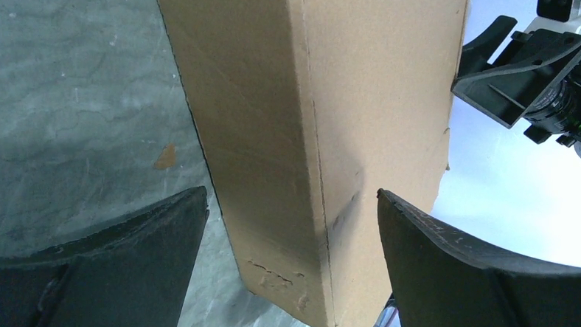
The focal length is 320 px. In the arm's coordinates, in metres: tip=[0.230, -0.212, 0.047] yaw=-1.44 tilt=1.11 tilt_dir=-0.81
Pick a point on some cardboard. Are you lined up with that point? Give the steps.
Cardboard: at (316, 57)
Going straight down, the gripper lands at: (290, 194)
Error right in the image ~ -0.021 m, after correcting for the viewing angle (in raw pixels, the point is right of the landing spot)
Error up in the image ~ 0.061 m
Image right, in the arm's axes = (cos(yaw), sin(yaw)) = (cos(-1.44), sin(-1.44)) = (0.130, -0.991)
Image up, in the arm's axes = (-sin(yaw), cos(yaw)) = (0.991, 0.130)
Move = error right * image right + error up * image up = -0.021 * (0.130, -0.991) + 0.061 * (0.991, 0.130) = (0.058, 0.029) m
Target = tip + move = (0.230, -0.212) + (0.058, 0.029) = (0.288, -0.183) m
Distance to move = sqrt(0.058**2 + 0.029**2) = 0.065 m
Lined up (within 0.02 m)? 0.065 >= 0.02, so no
